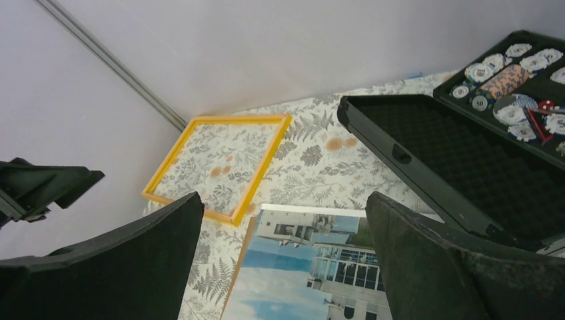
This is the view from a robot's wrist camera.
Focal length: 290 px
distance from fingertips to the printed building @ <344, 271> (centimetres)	39.6
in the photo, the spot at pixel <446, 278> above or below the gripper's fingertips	below
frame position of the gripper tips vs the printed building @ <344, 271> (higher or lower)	higher
